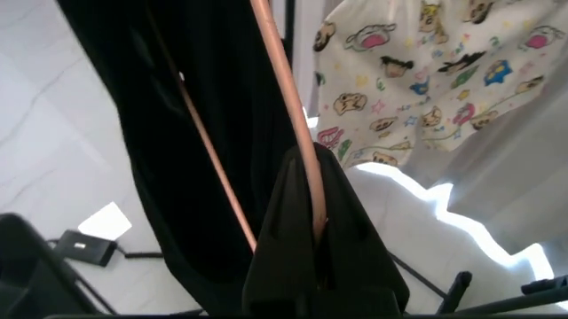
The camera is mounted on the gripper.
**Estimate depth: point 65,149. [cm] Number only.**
138

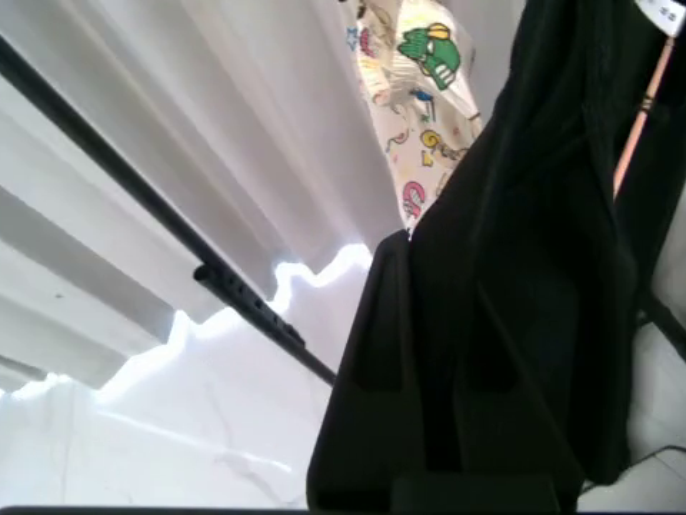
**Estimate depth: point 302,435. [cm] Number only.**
122

